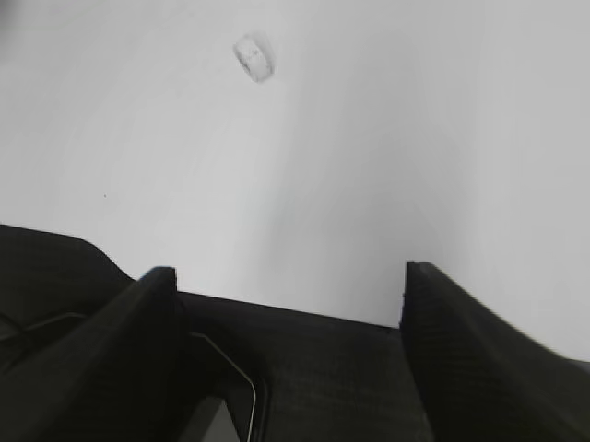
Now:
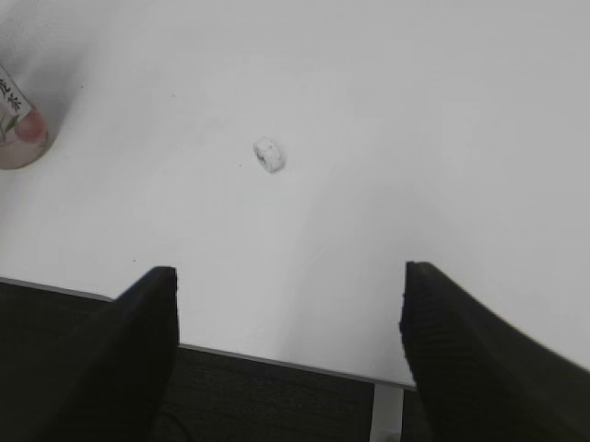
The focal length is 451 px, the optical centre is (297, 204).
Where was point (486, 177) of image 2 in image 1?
[517, 86]
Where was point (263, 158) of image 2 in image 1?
[247, 66]
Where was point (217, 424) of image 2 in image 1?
hidden
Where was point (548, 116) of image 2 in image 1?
out of view
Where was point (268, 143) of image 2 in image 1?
[253, 46]
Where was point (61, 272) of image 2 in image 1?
[32, 204]
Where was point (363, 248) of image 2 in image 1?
[365, 177]
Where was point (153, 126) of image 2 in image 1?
[109, 13]
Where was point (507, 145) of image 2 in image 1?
[549, 42]
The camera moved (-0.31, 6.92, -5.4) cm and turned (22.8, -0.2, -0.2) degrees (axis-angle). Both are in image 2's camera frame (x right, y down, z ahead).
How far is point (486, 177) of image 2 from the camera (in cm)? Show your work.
In image 1: (517, 86)
Lens distortion: small
Corrected for the turn = (517, 86) rotated by (-22.8, 0.2, 0.2) degrees = (514, 269)
Shift in y = 269 - 177 = 92 px
Pixels from centre = 269 - 204 = 65 px
Depth = (focal length * move down - pixels from centre * move ahead) / shift = (451 * 6.92 - 65 * (-5.4)) / 92 = (3120.92 - (-351)) / 92 = 3471.92 / 92 = 37.7 cm
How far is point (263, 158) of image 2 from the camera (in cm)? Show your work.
In image 1: (247, 66)
Lens distortion: small
Corrected for the turn = (247, 66) rotated by (-22.8, 0.2, 0.2) degrees = (251, 250)
Shift in y = 250 - 158 = 92 px
Pixels from centre = 250 - 204 = 46 px
Depth = (focal length * move down - pixels from centre * move ahead) / shift = (451 * 6.92 - 46 * (-5.4)) / 92 = (3120.92 - (-248.4)) / 92 = 3369.32 / 92 = 36.6 cm
